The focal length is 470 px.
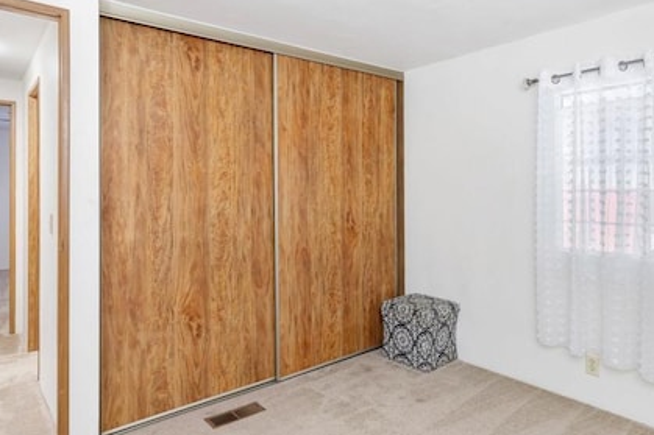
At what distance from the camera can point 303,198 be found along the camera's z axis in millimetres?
3312

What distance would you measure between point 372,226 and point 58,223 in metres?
2.31

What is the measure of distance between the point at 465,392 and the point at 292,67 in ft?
7.89

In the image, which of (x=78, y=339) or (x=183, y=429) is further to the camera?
(x=183, y=429)

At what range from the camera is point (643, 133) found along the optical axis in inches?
99.3

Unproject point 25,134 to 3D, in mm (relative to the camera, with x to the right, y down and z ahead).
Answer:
(-2475, -685, 3741)

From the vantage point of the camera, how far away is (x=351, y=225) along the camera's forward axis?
11.9 ft

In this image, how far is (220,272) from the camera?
2911mm

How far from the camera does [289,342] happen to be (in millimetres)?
3300

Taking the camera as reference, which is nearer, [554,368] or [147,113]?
[147,113]

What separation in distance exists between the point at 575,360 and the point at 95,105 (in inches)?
120

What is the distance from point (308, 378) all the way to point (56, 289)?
1.76m

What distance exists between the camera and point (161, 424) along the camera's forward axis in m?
2.64

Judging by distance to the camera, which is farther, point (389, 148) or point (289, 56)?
point (389, 148)

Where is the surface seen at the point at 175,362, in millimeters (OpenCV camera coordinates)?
(-872, 823, 2749)

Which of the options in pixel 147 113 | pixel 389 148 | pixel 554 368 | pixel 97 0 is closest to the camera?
pixel 97 0

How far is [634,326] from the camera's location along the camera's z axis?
267 cm

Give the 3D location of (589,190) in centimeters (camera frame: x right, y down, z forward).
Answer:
(151, -16, 277)

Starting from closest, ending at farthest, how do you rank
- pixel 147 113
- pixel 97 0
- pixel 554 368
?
1. pixel 97 0
2. pixel 147 113
3. pixel 554 368

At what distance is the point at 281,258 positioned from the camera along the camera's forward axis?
127 inches

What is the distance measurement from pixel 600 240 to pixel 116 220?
2.69m

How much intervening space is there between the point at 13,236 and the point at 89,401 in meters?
2.64

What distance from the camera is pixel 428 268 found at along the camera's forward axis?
12.5 ft
